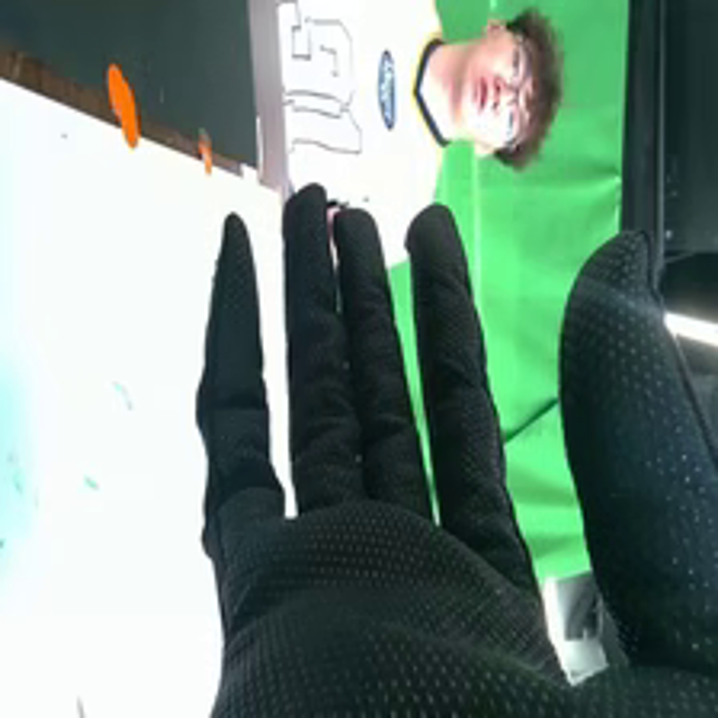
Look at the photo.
Q: What's the camera's distance to the point at column 687, row 165?
A: 2.569 metres
Q: the depth at the point at column 91, row 209?
A: 0.156 metres
Q: Out of the point at column 575, row 568 and the point at column 629, row 161, which one is the farther away?
A: the point at column 629, row 161
Q: Where along the depth axis is the point at column 238, row 52, counting from the camera?
A: 0.334 metres
Q: Between the point at column 20, row 344 and the point at column 254, row 68, which is nearer the lens?
A: the point at column 20, row 344
Q: Could you tell me how far apart the point at column 575, row 568 and the point at column 20, row 344 really are?
A: 1.795 metres
